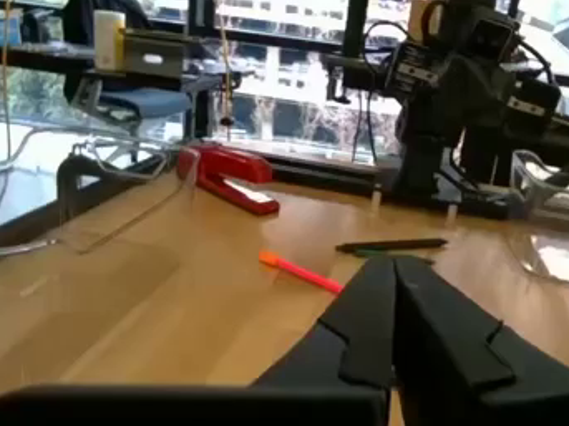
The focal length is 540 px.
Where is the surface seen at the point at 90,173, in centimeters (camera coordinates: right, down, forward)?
(-23.5, -5.0, 68.5)

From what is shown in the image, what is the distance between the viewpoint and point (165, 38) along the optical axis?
2068mm

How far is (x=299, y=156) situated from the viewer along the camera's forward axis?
88.8cm

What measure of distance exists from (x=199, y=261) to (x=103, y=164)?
0.770ft

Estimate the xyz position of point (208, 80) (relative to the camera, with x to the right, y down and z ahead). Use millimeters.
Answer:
(-304, -540, 2205)

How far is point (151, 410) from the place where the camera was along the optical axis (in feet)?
0.12

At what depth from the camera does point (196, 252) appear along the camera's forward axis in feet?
1.87

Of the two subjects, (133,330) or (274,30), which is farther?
(274,30)

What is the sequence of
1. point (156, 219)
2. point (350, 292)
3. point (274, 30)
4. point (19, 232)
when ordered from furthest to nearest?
point (274, 30) → point (156, 219) → point (19, 232) → point (350, 292)

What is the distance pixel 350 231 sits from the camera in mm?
660

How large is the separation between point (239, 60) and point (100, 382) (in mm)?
3067

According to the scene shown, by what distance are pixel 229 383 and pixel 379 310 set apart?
326 mm

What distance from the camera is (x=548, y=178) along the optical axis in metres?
0.68

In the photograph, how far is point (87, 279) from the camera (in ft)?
1.65

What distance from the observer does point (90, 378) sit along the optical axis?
380 mm

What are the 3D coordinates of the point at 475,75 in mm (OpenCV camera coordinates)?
(196, -142, 530)

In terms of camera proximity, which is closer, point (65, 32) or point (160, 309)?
point (160, 309)

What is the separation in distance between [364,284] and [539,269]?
560 mm

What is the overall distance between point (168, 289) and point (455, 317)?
0.45 m

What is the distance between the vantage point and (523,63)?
599 mm

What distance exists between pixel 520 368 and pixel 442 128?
0.70m

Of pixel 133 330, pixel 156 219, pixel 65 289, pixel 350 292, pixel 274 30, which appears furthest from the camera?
pixel 274 30

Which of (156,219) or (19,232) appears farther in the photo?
(156,219)
